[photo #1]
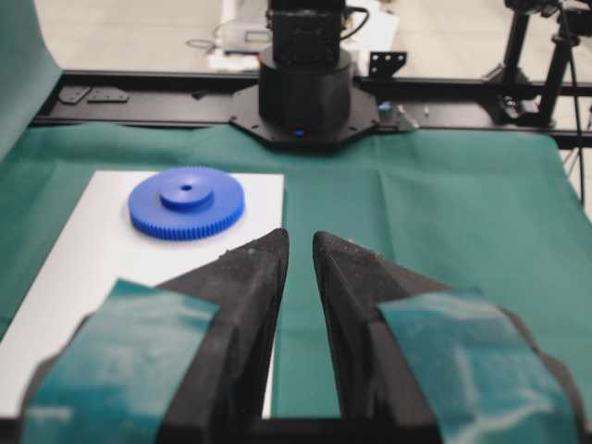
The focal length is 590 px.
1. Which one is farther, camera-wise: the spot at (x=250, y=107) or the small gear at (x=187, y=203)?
The spot at (x=250, y=107) is the farther one.
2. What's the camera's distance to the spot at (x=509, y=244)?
The spot at (x=509, y=244) sits about 49.0 centimeters away.
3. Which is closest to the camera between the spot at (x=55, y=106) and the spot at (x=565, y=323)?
It's the spot at (x=565, y=323).
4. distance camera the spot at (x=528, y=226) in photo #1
51.3 centimeters, roughly.
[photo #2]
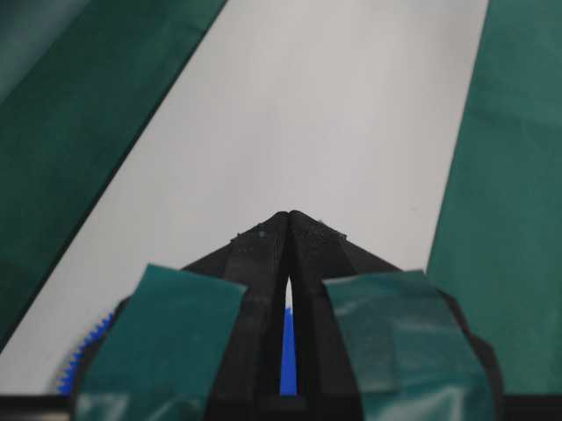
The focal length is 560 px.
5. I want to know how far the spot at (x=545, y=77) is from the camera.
About 41.5 centimeters.
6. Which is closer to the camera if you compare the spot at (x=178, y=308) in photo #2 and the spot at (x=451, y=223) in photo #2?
The spot at (x=178, y=308) in photo #2 is closest.
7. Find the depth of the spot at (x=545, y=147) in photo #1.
It's about 63.1 centimeters away.
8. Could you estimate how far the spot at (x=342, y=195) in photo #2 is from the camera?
Roughly 33.6 centimeters from the viewpoint.
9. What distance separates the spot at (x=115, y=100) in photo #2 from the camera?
36.7 centimeters from the camera.
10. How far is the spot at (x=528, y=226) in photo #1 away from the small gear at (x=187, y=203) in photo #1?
29.5 centimeters or so.
